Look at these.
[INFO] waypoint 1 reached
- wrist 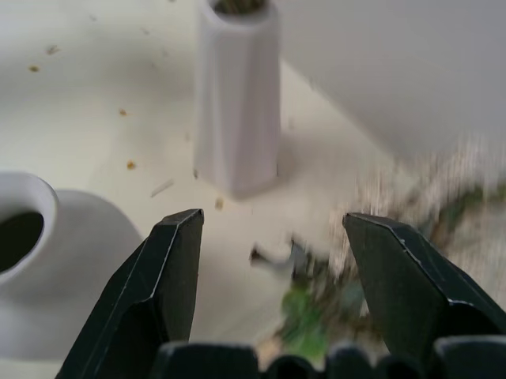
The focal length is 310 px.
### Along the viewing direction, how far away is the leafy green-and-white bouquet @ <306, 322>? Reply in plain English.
Close to 19.7 centimetres.

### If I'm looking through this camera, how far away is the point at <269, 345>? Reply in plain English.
The point at <269, 345> sits about 20.2 centimetres away.

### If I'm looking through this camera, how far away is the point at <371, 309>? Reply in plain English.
Somewhere near 8.5 centimetres.

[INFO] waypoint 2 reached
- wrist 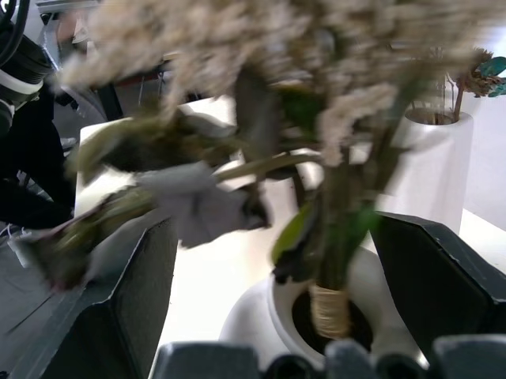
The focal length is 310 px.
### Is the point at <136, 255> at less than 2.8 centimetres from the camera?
No

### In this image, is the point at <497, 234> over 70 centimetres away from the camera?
No

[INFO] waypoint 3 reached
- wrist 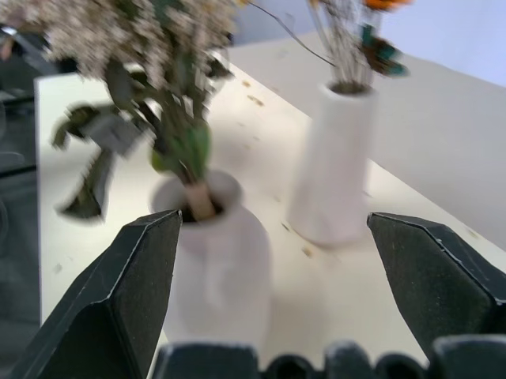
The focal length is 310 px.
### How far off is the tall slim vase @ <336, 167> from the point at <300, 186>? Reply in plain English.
Roughly 4.5 centimetres.

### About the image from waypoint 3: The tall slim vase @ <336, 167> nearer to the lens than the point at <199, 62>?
No

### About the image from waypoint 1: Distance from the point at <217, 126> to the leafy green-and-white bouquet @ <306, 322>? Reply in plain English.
That's roughly 14.8 centimetres.

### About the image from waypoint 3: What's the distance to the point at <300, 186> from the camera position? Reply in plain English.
30.1 centimetres or so.

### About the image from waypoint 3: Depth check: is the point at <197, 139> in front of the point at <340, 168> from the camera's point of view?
Yes

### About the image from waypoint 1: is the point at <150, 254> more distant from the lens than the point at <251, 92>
No

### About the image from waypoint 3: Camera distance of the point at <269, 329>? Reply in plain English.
Somewhere near 23.3 centimetres.

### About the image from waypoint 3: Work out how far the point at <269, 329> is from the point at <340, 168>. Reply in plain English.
About 14.3 centimetres.

